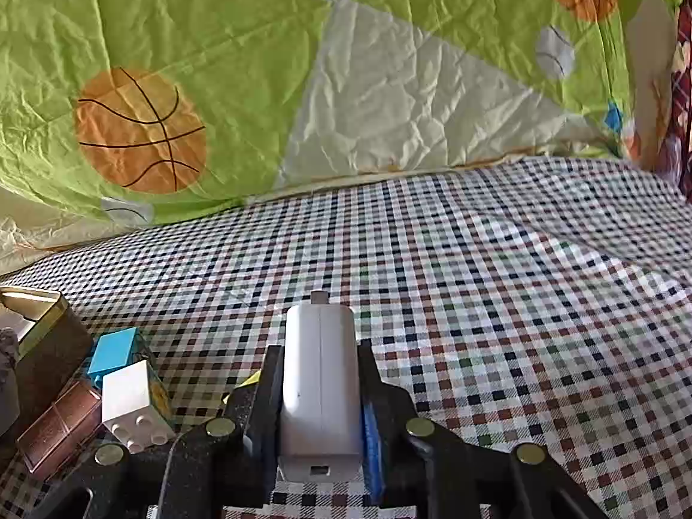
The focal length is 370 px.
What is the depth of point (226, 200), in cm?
41.9
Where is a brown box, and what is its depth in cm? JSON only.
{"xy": [57, 427], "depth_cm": 17.1}
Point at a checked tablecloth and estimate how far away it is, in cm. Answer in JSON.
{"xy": [521, 328], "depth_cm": 19.5}
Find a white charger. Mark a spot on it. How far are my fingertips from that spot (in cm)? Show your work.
Where the fingertips would meet: pixel (318, 362), depth ≈ 12.9 cm
White charger: pixel (319, 382), depth ≈ 9.3 cm
Forward = object depth − fingertip depth = 9.3 − 12.9 = -3.6 cm
Right of the fingertips ≈ 0.0 cm
Down from the fingertips ≈ -0.5 cm
Straight-line distance = √(forward² + right² + down²) = √((-3.6)² + 0.0² + (-0.5)²) = 3.6 cm
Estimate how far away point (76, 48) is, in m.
0.29
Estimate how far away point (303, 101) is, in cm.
35.0
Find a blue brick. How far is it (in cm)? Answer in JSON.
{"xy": [114, 349], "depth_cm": 20.8}
